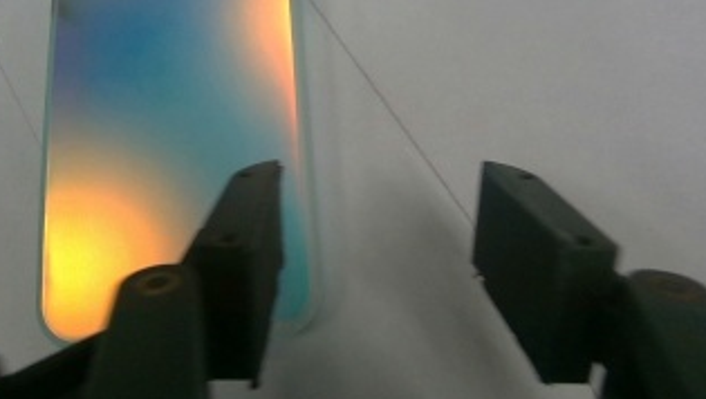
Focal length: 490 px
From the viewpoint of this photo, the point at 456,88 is 132 millimeters away.
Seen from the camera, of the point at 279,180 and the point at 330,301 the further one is the point at 330,301.
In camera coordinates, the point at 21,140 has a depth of 140 millimeters.
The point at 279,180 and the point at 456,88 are 62 millimeters apart.
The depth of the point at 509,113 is 130 millimeters.
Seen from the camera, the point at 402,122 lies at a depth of 132 millimeters.
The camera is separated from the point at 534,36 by 133 millimeters.
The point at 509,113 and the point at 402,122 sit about 28 millimeters from each other.
